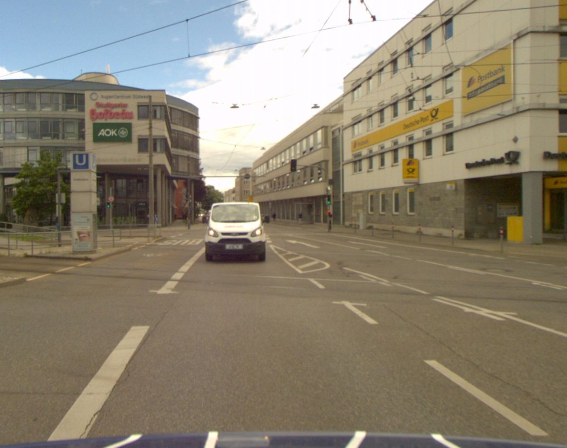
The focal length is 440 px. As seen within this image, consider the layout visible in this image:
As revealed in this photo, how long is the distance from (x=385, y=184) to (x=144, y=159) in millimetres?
23709

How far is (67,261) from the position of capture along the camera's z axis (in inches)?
553

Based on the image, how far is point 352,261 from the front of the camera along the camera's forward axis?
51.1ft

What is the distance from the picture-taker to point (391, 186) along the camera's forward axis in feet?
118

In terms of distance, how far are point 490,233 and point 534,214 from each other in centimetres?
501

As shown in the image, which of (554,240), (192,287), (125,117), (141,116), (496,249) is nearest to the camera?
(192,287)

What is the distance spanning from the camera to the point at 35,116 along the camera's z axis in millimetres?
47659

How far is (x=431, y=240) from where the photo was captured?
26054 millimetres

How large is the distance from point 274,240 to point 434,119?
13.5 metres

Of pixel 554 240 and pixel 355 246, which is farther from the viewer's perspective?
pixel 554 240

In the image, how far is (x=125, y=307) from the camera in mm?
7381

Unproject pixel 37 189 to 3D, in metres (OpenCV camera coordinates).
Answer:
(-25.42, -3.50, 41.05)

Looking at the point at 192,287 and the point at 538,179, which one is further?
the point at 538,179

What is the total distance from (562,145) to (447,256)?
907 centimetres

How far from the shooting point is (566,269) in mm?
14631

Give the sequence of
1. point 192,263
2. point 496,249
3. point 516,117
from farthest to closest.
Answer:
point 516,117
point 496,249
point 192,263

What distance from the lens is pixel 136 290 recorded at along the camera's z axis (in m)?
8.99

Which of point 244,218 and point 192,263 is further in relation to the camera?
point 244,218

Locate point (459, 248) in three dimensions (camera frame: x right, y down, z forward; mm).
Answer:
(7670, 1087, 21466)

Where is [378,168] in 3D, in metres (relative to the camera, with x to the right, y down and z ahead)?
(7.39, -4.65, 38.09)

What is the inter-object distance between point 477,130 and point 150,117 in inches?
1108

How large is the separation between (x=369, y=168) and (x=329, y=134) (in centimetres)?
1355

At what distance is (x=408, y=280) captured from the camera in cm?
1118
